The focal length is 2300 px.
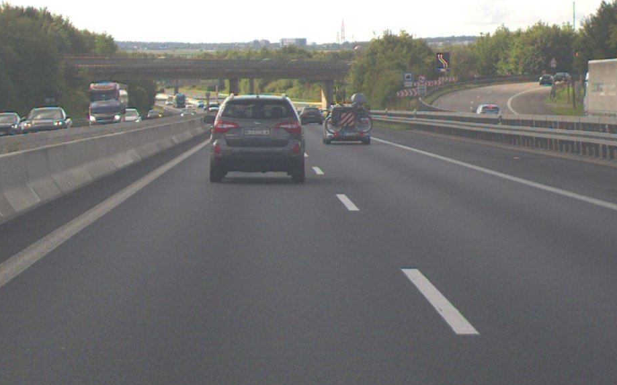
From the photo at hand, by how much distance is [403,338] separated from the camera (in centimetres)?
1501

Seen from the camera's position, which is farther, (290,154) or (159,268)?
(290,154)

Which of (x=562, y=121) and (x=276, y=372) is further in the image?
(x=562, y=121)

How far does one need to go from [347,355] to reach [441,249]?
9.88 meters

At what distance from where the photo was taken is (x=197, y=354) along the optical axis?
1421 centimetres

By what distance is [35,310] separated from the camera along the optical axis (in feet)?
55.5

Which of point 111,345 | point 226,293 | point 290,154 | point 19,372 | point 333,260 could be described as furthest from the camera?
point 290,154

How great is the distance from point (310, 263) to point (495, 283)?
110 inches

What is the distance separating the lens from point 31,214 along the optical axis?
29505 mm

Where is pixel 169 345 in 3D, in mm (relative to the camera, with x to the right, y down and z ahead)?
(-868, 949, 14432)

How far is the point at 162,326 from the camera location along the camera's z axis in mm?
15693

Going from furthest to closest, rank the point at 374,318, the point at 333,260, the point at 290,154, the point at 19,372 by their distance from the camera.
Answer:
the point at 290,154, the point at 333,260, the point at 374,318, the point at 19,372

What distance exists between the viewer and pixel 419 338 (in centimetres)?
1477

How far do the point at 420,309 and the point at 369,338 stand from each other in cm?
229

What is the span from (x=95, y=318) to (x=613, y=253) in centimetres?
848

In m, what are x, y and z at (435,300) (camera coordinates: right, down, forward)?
(0.98, 0.82, 17.73)

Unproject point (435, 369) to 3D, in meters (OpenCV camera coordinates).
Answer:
(0.73, 1.01, 13.23)

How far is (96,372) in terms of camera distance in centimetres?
1309

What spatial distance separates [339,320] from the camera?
15974 millimetres

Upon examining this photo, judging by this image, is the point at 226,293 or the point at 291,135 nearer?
the point at 226,293

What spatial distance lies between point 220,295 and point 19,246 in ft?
20.3

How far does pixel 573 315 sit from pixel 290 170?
27.0 meters

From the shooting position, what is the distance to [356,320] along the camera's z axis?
16.0m
